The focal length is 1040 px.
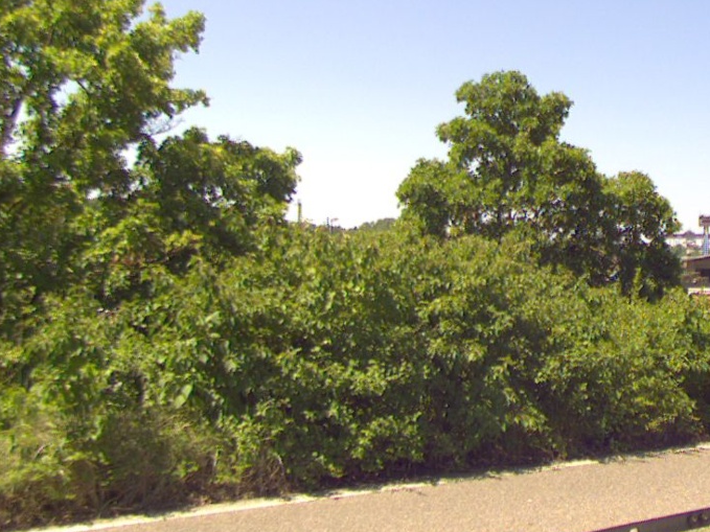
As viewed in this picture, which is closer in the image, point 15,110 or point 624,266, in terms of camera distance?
point 15,110

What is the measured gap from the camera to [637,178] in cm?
1668

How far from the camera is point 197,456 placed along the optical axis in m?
6.39

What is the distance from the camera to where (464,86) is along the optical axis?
17068 millimetres

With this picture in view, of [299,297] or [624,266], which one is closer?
[299,297]

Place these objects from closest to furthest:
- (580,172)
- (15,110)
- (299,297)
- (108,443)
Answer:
1. (108,443)
2. (299,297)
3. (15,110)
4. (580,172)

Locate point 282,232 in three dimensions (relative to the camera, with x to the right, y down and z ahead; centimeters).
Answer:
(-51, -24, 780)

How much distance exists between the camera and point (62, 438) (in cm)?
595

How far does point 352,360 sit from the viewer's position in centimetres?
731

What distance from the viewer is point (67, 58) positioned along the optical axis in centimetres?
813

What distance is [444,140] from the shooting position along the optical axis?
17.3 meters

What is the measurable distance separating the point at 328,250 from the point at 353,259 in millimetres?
201

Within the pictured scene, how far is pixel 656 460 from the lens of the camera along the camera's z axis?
24.9 ft

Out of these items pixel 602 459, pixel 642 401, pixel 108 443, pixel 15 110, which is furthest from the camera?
pixel 15 110

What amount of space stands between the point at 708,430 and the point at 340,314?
3.65m

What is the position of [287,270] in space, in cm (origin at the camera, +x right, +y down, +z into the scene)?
(-46, 3, 748)

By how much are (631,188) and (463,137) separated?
9.46ft

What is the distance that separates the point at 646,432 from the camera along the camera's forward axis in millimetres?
8455

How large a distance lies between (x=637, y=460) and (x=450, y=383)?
1.58 m

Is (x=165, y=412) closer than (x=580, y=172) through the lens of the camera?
Yes

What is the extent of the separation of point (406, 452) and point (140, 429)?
1735 millimetres

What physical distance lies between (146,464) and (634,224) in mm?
13239

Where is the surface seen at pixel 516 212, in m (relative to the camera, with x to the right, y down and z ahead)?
(2.82, -0.88, 17.84)
